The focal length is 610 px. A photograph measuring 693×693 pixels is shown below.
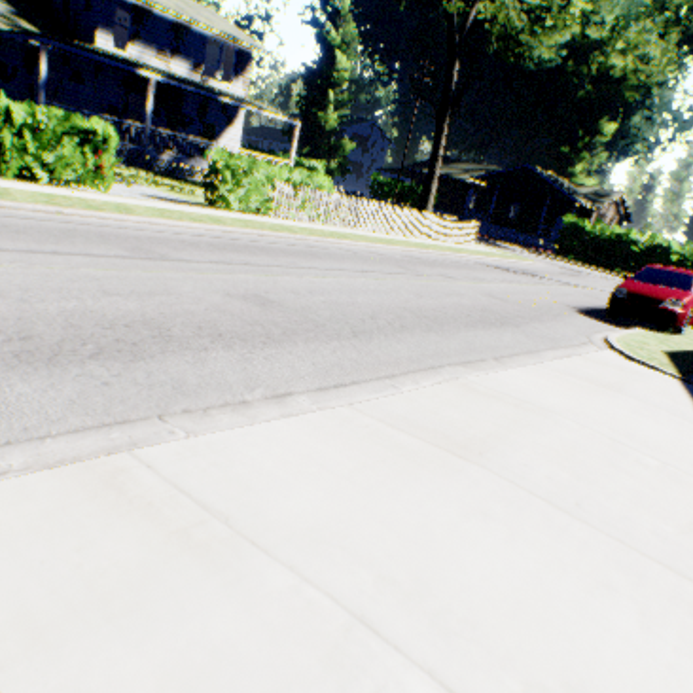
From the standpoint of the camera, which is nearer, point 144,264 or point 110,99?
point 144,264

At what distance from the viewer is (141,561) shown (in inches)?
109

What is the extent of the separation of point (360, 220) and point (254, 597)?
22946 mm

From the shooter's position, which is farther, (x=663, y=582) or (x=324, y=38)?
(x=324, y=38)

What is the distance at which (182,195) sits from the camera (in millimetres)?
22374

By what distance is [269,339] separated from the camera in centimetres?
687

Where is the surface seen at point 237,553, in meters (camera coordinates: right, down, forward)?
(-0.53, 1.03, 2.96)

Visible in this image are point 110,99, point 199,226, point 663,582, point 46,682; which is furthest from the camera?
point 110,99

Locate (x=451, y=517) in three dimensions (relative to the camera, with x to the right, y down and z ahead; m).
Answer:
(0.67, 1.08, 3.72)

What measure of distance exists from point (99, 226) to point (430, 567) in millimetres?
10715

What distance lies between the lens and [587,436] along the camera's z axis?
588 cm

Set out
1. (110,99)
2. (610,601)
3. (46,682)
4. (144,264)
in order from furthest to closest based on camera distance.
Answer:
(110,99) > (144,264) > (610,601) > (46,682)

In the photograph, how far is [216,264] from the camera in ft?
35.3

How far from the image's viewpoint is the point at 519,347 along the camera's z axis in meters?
9.62

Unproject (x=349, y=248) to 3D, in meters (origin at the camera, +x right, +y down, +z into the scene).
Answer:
(0.12, -2.84, 18.25)

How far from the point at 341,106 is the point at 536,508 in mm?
67546

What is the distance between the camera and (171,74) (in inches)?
1308

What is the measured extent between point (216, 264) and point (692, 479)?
26.5 ft

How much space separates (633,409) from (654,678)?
5.00 m

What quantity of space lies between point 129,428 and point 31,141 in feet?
43.6

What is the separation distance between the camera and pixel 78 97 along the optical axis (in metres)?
32.5

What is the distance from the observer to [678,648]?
118 inches

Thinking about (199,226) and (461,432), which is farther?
(199,226)
